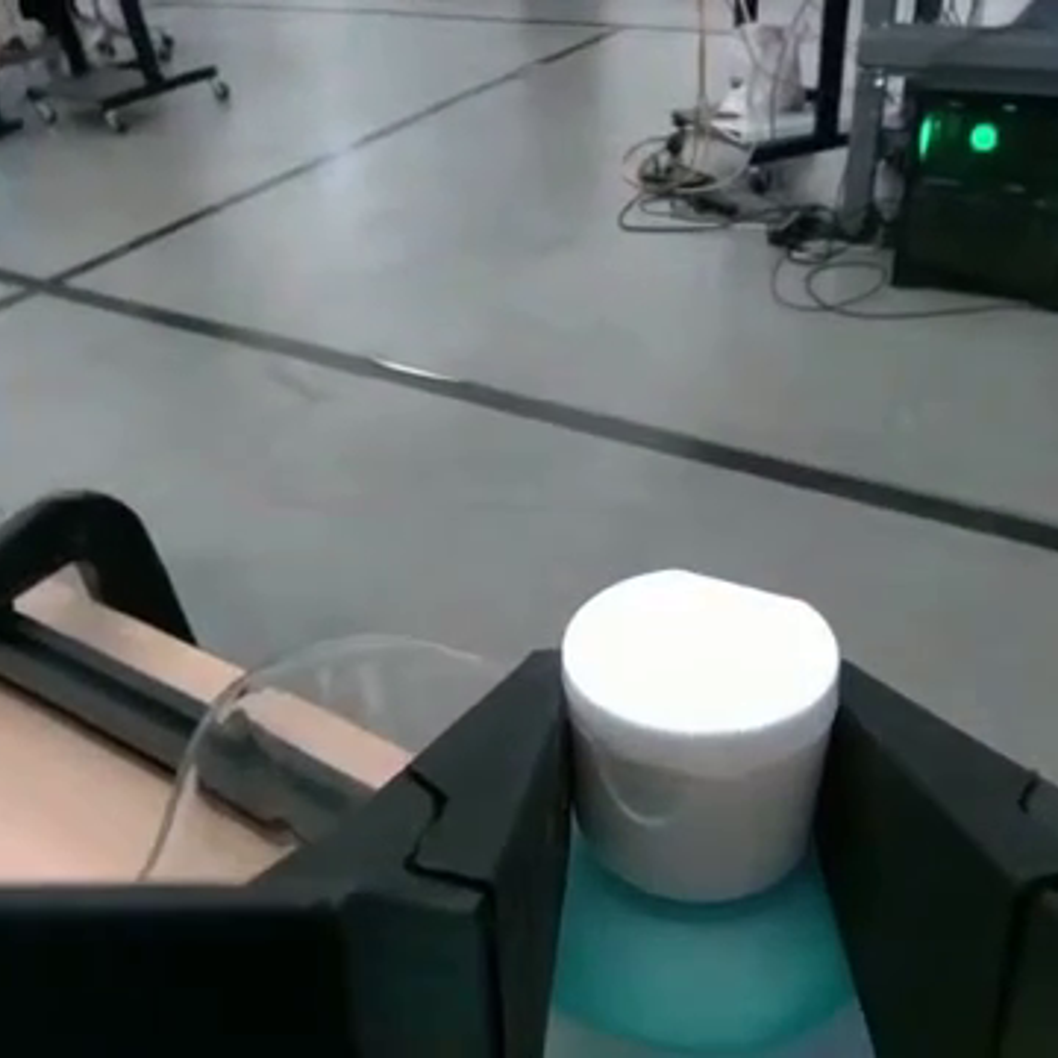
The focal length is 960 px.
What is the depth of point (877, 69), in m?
2.47
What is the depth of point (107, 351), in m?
2.48
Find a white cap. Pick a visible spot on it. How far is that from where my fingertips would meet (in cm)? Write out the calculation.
Where the fingertips would meet: pixel (691, 697), depth ~ 10.9 cm
White cap: pixel (700, 659), depth ~ 9.2 cm
Ahead = object depth - fingertip depth = 9.2 - 10.9 = -1.7 cm
Right of the fingertips ~ -0.1 cm
Down from the fingertips ~ -0.6 cm
Total distance = sqrt(ahead**2 + right**2 + down**2) = sqrt((-1.7)**2 + (-0.1)**2 + (-0.6)**2) = 1.8 cm
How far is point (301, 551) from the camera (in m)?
1.78
